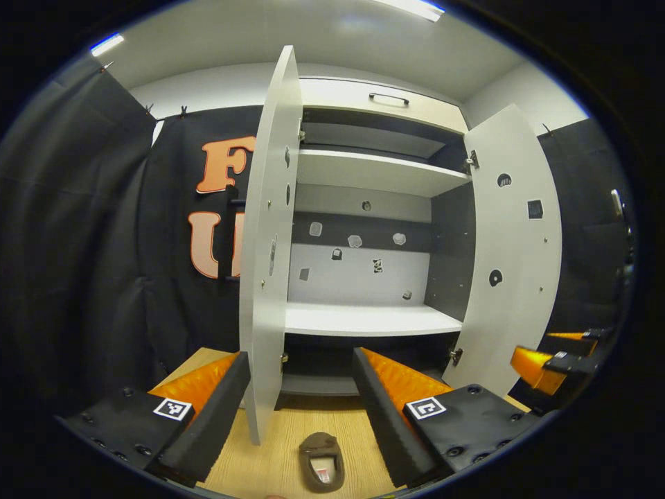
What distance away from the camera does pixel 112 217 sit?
58.4 centimetres

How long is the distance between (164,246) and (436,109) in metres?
1.250

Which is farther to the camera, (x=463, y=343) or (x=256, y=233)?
(x=463, y=343)

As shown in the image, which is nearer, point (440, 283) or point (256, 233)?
point (256, 233)

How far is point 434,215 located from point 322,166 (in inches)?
17.94

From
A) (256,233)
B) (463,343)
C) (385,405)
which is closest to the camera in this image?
(385,405)

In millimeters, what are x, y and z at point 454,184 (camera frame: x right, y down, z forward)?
(386, -229, 592)

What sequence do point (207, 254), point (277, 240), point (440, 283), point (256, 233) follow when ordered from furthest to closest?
point (207, 254) > point (440, 283) > point (277, 240) > point (256, 233)

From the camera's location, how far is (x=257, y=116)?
0.879 meters

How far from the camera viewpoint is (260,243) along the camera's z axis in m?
0.224

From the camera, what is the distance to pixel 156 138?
781 mm

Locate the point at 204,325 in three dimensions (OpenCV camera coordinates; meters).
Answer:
(-0.581, 0.401, 0.839)

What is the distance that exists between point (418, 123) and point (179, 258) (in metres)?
1.103

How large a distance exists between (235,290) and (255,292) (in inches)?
29.31

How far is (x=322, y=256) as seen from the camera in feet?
2.473

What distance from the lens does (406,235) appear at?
2.556ft

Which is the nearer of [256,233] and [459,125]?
[256,233]

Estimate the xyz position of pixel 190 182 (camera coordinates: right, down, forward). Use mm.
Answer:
(-643, -360, 825)

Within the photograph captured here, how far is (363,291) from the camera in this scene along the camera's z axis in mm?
765

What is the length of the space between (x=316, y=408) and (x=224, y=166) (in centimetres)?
111.9

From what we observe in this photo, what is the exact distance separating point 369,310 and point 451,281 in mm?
278

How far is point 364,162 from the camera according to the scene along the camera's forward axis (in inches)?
21.43

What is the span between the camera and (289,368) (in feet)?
1.783
